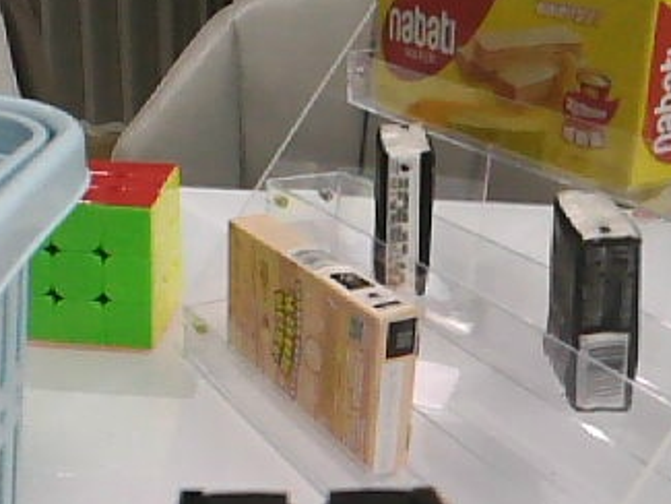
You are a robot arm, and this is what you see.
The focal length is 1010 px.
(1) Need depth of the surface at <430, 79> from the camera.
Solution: Estimated at 543 millimetres.
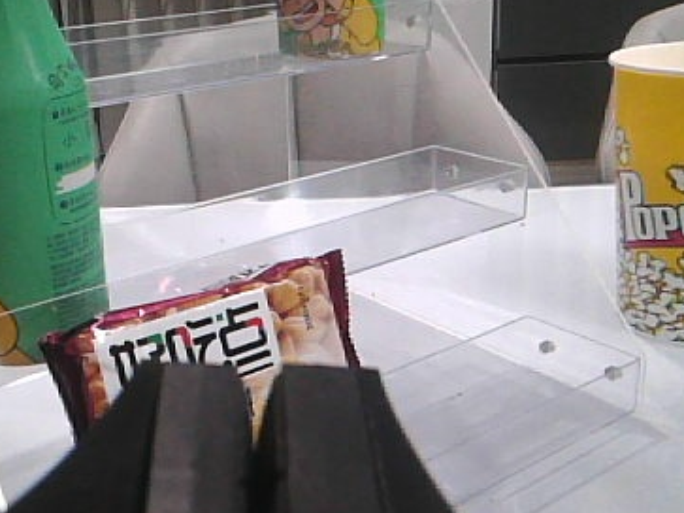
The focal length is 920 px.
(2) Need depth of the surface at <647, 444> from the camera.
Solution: Estimated at 510 millimetres.
